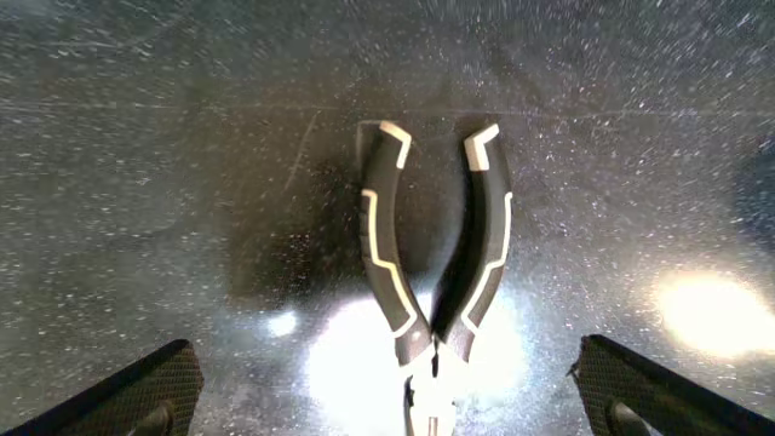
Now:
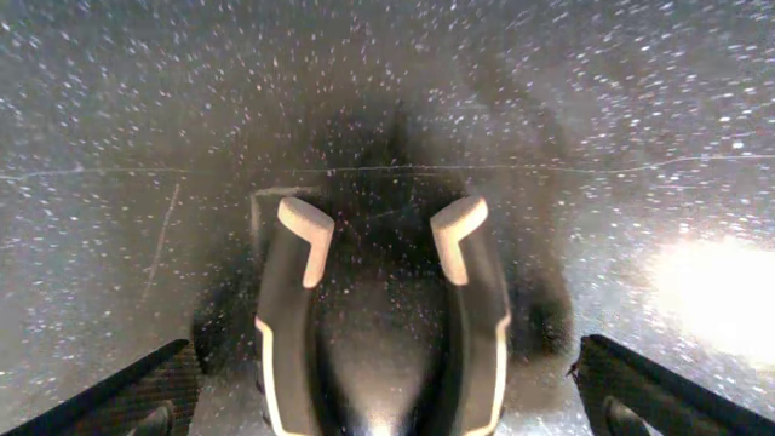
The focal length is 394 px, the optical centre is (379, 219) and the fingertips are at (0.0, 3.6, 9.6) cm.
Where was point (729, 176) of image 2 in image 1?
[638, 123]
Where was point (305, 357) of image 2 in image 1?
[394, 216]
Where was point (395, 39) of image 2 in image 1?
[445, 36]
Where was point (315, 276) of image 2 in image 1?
[402, 163]
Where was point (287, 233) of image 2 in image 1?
[385, 139]
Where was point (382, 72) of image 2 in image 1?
[437, 53]
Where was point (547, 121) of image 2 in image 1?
[532, 86]
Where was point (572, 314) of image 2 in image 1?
[549, 207]
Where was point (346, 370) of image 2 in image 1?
[409, 237]
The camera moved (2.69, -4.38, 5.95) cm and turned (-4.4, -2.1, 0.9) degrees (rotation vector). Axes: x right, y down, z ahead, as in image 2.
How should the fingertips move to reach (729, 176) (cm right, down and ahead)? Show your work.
In image 1: (638, 123)
Lens distortion: small
With the camera's turn undone = (638, 123) rotated by (4.4, 2.1, -0.9) degrees = (664, 83)
Disparity in y = 83 - 176 = -93 px
Pixels from centre = 83 - 219 = -136 px
Depth = (focal length * move down - pixels from centre * move ahead) / disparity = (394 * (-4.38) - (-136) * 5.95) / (-93) = (-1725.72 - (-809.2)) / (-93) = -916.52 / (-93) = 9.9 cm
Right of the camera = (x - centre x) * depth / focal length = (729 - 379) * 9.9 / 394 = 8.8 cm
Down from the camera = (y - centre y) * depth / focal length = (176 - 219) * 9.9 / 394 = -1.1 cm
Offset = (right, down, depth) - fingertips = (8.8, -1.1, 9.9) - (0.0, 3.6, 9.6) = (8.8, -4.7, 0.3) cm
Would the fingertips close on that exact spot? no
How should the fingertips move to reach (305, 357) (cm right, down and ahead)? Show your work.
In image 1: (394, 216)
Lens distortion: small
With the camera's turn undone = (394, 216) rotated by (4.4, 2.1, -0.9) degrees = (408, 185)
Disparity in y = 185 - 357 = -172 px
Pixels from centre = 185 - 219 = -34 px
Depth = (focal length * move down - pixels from centre * move ahead) / disparity = (394 * (-4.38) - (-34) * 5.95) / (-172) = (-1725.72 - (-202.3)) / (-172) = -1523.42 / (-172) = 8.9 cm
Right of the camera = (x - centre x) * depth / focal length = (305 - 379) * 8.9 / 394 = -1.7 cm
Down from the camera = (y - centre y) * depth / focal length = (357 - 219) * 8.9 / 394 = 3.1 cm
Offset = (right, down, depth) - fingertips = (-1.7, 3.1, 8.9) - (0.0, 3.6, 9.6) = (-1.7, -0.5, -0.7) cm
Would the fingertips close on that exact spot? yes
